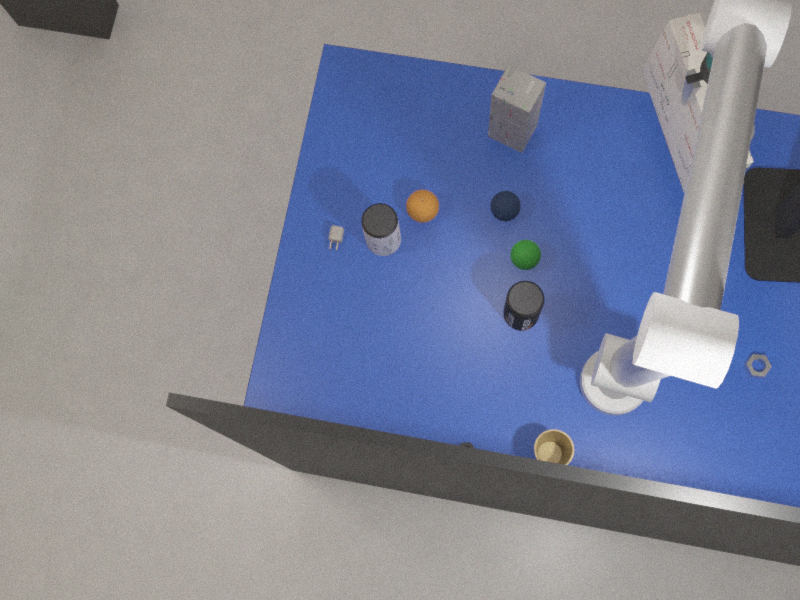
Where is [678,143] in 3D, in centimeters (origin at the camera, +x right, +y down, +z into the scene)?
(50.1, -28.1, 185.0)

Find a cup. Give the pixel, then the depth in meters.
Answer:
[554,447], 1.842 meters

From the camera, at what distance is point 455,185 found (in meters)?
1.972

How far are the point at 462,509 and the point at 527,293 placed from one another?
961mm

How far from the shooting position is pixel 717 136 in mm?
1345

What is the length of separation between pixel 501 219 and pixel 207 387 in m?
1.102

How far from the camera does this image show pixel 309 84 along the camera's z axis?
2.879 meters

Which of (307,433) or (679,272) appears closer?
(679,272)

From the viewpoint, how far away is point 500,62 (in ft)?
9.407

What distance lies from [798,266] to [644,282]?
0.281m

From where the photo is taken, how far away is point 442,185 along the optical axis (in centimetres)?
197.3

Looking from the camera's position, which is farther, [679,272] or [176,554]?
[176,554]

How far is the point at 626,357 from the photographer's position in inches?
58.31

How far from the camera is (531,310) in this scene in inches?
70.17

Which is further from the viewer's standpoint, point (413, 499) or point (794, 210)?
point (413, 499)

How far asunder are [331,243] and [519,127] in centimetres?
41.0

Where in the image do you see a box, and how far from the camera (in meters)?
[515,108], 1.810 meters

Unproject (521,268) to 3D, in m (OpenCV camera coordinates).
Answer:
(0.224, -0.058, 1.894)

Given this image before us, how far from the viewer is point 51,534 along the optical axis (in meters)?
2.617
